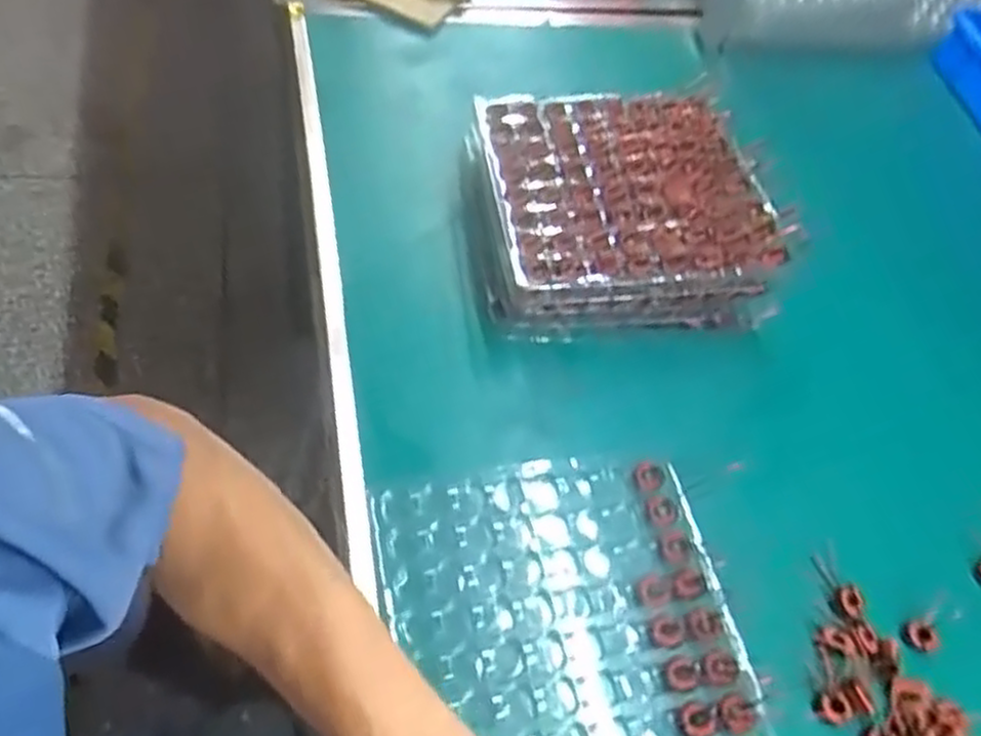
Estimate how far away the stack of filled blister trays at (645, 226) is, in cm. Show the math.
Edges: (467, 224), (786, 226)
Physical size ≈ 35.5 cm
Size in the image = √((786 - 467)² + (226 - 224)²) = 319 px
Focal length ≈ 760 px
Depth = focal length × physical size / size in the image = 760 × 35.5 / 319 = 84.6 cm
